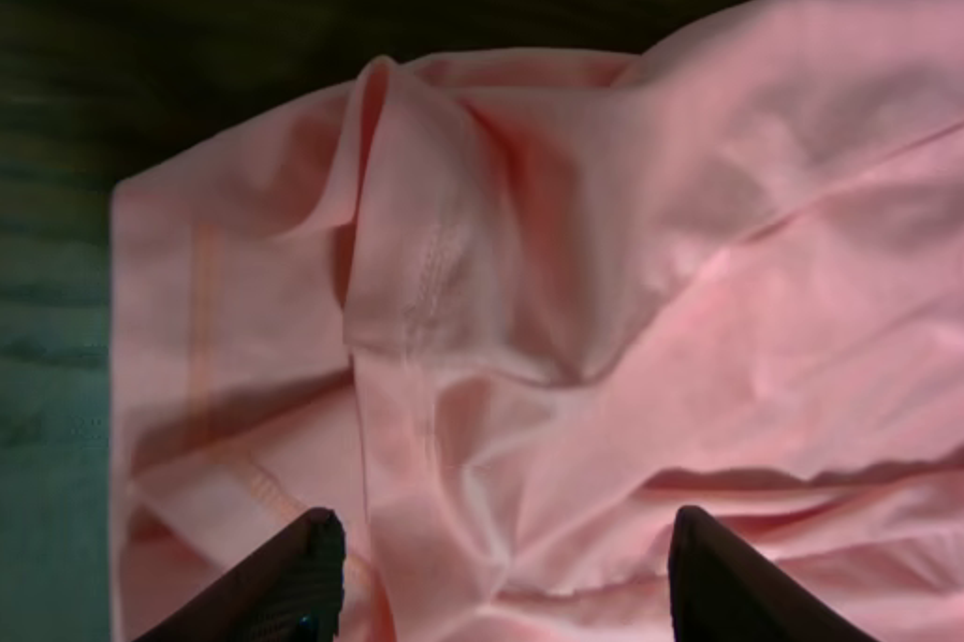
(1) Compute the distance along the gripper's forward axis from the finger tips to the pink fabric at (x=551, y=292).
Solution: 5.6 cm
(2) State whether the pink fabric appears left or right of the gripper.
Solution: right
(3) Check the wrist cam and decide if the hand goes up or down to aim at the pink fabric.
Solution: up
